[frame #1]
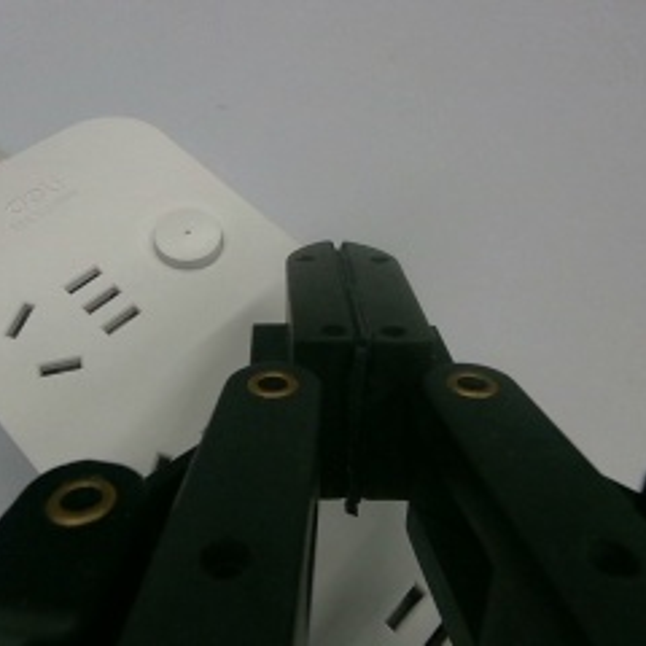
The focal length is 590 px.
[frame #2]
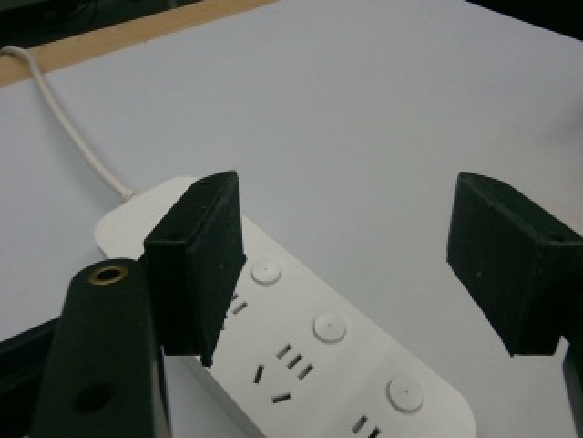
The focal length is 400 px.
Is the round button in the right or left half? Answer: Right
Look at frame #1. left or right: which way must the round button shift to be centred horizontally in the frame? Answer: Right
